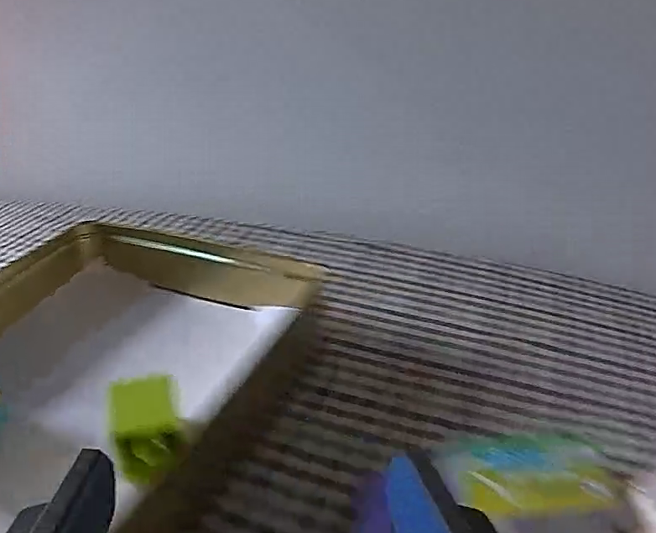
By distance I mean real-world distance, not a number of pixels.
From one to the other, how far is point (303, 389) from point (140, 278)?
16.3 cm

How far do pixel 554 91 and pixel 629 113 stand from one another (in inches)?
2.67

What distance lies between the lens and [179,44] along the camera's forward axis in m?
0.450

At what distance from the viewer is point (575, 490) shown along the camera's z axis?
191mm

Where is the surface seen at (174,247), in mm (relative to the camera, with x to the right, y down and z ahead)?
(-105, -14, 346)

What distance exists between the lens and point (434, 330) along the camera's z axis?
1.124ft

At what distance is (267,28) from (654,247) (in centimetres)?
39.0

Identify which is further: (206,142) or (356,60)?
(206,142)

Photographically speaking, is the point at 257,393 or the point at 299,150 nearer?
the point at 257,393

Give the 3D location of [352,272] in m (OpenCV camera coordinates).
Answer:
(0.020, 0.005, 0.412)

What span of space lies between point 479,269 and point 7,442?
0.370 meters

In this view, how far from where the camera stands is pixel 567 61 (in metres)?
0.361

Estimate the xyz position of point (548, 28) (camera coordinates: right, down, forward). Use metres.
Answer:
(0.180, -0.191, 0.355)

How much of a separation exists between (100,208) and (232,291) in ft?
0.977

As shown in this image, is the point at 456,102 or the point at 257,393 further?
the point at 456,102

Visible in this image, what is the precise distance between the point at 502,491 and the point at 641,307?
28.0 cm

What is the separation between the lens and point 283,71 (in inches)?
17.19

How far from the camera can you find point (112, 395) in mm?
219

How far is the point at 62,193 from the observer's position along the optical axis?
57.2cm

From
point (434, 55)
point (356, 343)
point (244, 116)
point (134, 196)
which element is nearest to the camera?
point (356, 343)

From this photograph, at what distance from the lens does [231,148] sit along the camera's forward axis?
1.587 ft

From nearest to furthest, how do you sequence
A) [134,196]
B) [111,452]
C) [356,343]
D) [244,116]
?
[111,452], [356,343], [244,116], [134,196]

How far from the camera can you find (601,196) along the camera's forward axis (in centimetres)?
39.7
